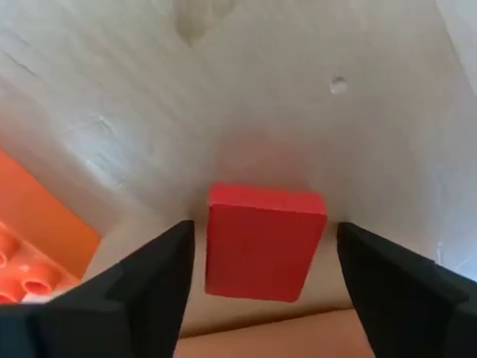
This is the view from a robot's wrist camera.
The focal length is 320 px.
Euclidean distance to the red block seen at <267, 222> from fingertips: 22 mm
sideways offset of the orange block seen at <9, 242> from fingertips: left: 77 mm
